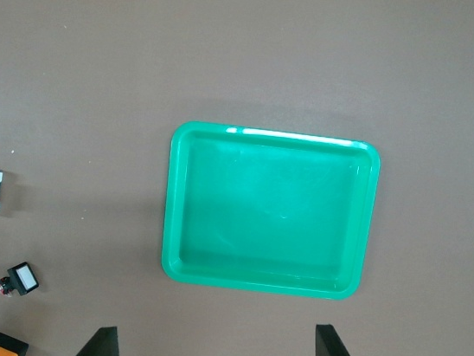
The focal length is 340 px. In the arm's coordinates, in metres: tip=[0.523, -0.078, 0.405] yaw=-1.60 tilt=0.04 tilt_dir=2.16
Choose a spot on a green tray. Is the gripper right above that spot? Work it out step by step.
Green tray: at (268, 208)
Spot straight below the gripper: (237, 211)
Error right in the picture: about 0.052 m
Error up in the picture: about 0.006 m
Picture right, in the arm's axes = (cos(yaw), sin(yaw)) = (cos(-1.60), sin(-1.60)) = (-0.029, -1.000)
Picture up, in the arm's axes = (-sin(yaw), cos(yaw)) = (1.000, -0.029)
Move = error right * picture right + error up * picture up = 0.052 * (-0.029, -1.000) + 0.006 * (1.000, -0.029) = (0.004, -0.052) m
Target = tip + move = (0.523, -0.078) + (0.004, -0.052) = (0.527, -0.130) m
Length of the move = sqrt(0.004^2 + (-0.052)^2) = 0.052 m
Lined up (within 0.02 m)? 0.052 >= 0.02, so no
